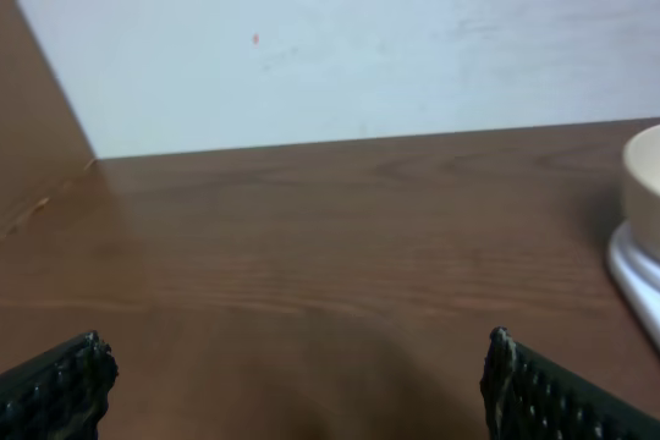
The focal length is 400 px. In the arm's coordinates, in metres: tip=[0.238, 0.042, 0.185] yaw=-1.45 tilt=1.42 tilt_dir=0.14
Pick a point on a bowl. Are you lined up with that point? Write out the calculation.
Bowl: at (658, 148)
Going straight down, the gripper lands: below the picture
Gap right in the picture: about 0.288 m
Gap up in the picture: about 0.247 m
Picture right, in the arm's axes = (cos(yaw), sin(yaw)) = (cos(-1.45), sin(-1.45)) = (0.121, -0.993)
Picture up, in the arm's axes = (-sin(yaw), cos(yaw)) = (0.993, 0.121)
Move = gap right * picture right + gap up * picture up = 0.288 * (0.121, -0.993) + 0.247 * (0.993, 0.121) = (0.280, -0.256) m
Target = tip + move = (0.238, 0.042) + (0.280, -0.256) = (0.518, -0.214) m
Length of the move = sqrt(0.280^2 + (-0.256)^2) = 0.379 m
Lined up (within 0.02 m)? 0.379 >= 0.02, so no
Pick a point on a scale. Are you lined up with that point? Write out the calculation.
Scale: at (655, 287)
Going straight down, the gripper lands: below the picture
Gap right in the picture: about 0.240 m
Gap up in the picture: about 0.152 m
Picture right, in the arm's axes = (cos(yaw), sin(yaw)) = (cos(-1.45), sin(-1.45)) = (0.121, -0.993)
Picture up, in the arm's axes = (-sin(yaw), cos(yaw)) = (0.993, 0.121)
Move = gap right * picture right + gap up * picture up = 0.240 * (0.121, -0.993) + 0.152 * (0.993, 0.121) = (0.180, -0.220) m
Target = tip + move = (0.238, 0.042) + (0.180, -0.220) = (0.418, -0.178) m
Length of the move = sqrt(0.180^2 + (-0.220)^2) = 0.284 m
Lined up (within 0.02 m)? 0.284 >= 0.02, so no
